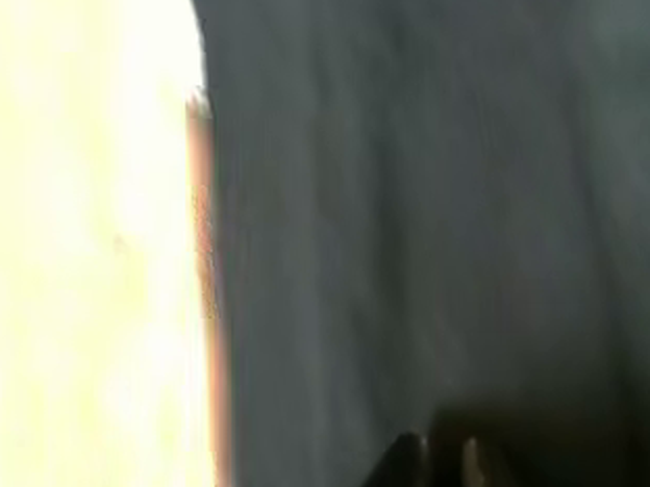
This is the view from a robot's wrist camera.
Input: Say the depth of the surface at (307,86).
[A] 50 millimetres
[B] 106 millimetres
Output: B
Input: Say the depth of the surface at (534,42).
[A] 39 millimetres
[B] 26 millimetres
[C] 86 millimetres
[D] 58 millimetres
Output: C
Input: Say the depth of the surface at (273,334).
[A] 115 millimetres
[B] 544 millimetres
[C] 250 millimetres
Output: A
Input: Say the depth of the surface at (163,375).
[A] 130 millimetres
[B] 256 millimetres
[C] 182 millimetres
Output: A
